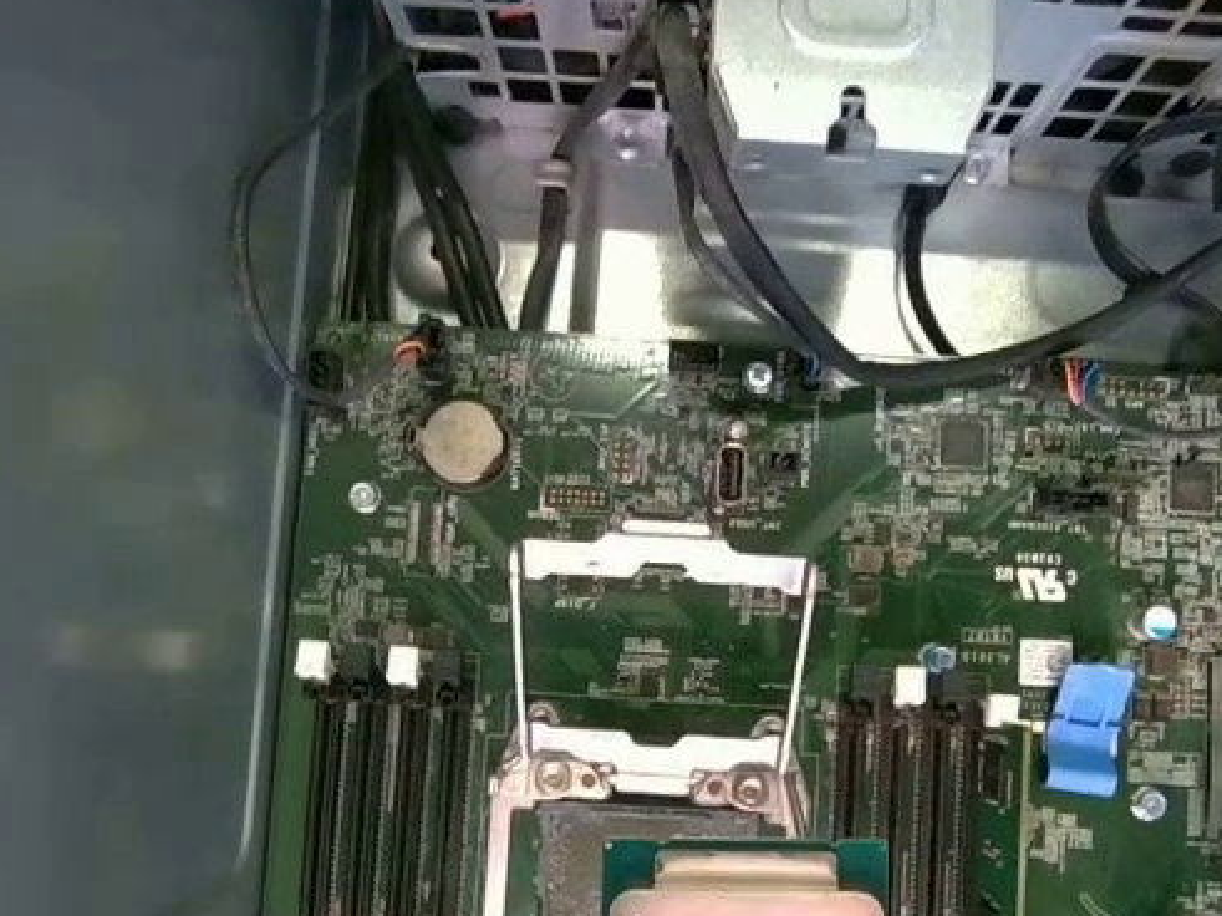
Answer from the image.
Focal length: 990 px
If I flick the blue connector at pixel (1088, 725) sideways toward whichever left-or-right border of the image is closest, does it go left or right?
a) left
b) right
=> b
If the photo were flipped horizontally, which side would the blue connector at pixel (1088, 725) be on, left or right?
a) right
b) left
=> b
